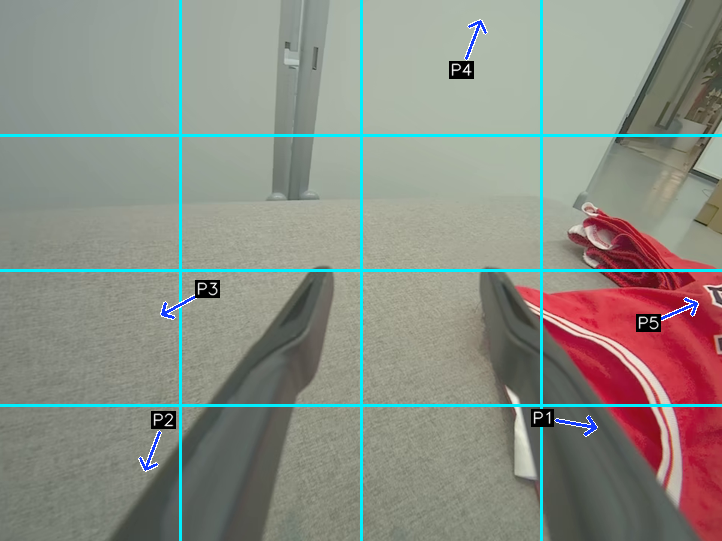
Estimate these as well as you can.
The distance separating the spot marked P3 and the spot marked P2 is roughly 10.1 cm.
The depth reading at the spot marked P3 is 24.7 cm.
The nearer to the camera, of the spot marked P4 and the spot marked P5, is the spot marked P5.
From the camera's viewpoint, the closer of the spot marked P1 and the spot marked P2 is the spot marked P1.
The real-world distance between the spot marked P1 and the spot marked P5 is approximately 24.9 cm.
